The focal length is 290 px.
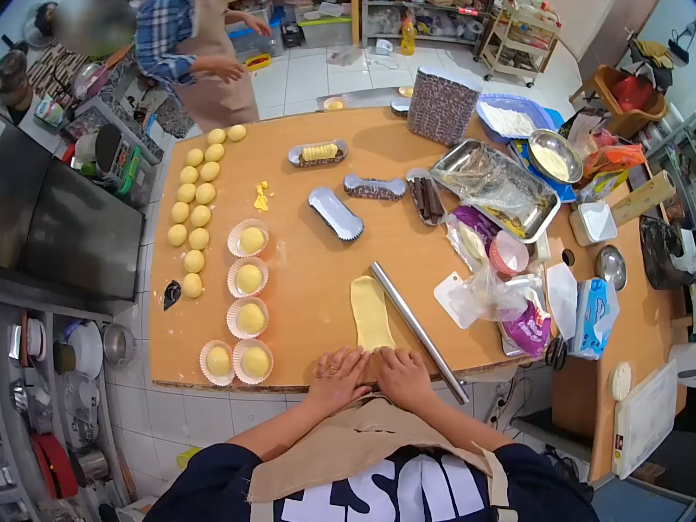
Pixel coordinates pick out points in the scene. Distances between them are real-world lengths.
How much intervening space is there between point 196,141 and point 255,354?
2.065ft

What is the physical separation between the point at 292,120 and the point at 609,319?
0.96 m

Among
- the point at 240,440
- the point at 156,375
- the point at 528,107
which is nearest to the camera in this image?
the point at 240,440

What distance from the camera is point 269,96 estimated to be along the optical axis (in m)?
1.73

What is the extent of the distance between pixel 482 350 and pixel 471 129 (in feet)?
1.95

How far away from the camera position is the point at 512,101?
2.218 ft

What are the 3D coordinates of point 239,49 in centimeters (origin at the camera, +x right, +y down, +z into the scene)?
(-87.2, -173.0, 171.3)

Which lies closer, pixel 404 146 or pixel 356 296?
pixel 356 296

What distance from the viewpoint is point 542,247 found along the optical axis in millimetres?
546

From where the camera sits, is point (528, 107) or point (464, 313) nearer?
point (464, 313)

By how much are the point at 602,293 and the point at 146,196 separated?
7.589 feet

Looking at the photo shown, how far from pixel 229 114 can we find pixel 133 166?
94.6cm

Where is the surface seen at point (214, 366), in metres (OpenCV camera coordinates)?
(-0.292, 0.225, 0.541)

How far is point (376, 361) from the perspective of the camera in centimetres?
53.6

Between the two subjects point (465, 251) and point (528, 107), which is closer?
point (465, 251)

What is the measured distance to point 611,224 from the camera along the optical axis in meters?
0.53

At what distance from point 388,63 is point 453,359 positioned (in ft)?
6.92

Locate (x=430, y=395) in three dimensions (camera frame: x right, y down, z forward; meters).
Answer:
(0.142, 0.229, 0.436)

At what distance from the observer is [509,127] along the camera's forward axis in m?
0.68

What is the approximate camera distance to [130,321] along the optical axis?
1.28 meters

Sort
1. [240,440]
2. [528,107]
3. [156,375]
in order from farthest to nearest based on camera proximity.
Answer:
[528,107], [156,375], [240,440]

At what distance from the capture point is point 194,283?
1.985 ft

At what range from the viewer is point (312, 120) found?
29.12 inches
